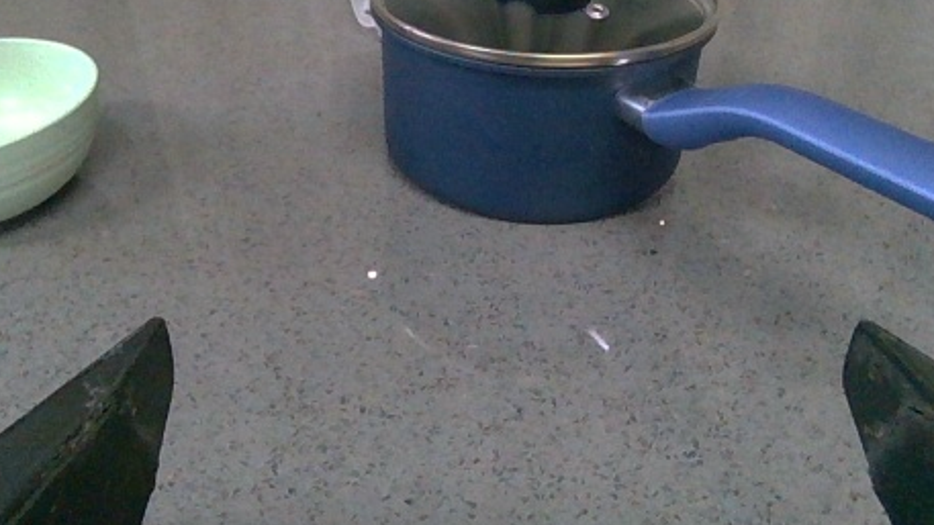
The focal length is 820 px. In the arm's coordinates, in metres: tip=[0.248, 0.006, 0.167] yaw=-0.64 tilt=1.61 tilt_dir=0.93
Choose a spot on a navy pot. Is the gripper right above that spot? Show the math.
Navy pot: pixel (538, 121)
Going straight down, the gripper lands: below the picture
Gap right in the picture ≈ 0.037 m
Gap up in the picture ≈ 0.240 m
Picture right, in the arm's axes = (cos(yaw), sin(yaw)) = (cos(-0.64), sin(-0.64)) = (0.802, -0.597)
Picture up, in the arm's axes = (-sin(yaw), cos(yaw)) = (0.597, 0.802)
Move = gap right · picture right + gap up · picture up = 0.037 · (0.802, -0.597) + 0.240 · (0.597, 0.802) = (0.173, 0.170) m
Goal = tip + move = (0.248, 0.006) + (0.173, 0.170) = (0.421, 0.176) m
Distance to move = √(0.173² + 0.170²) = 0.243 m
Lined up (within 0.02 m)? 0.243 ≥ 0.02, so no
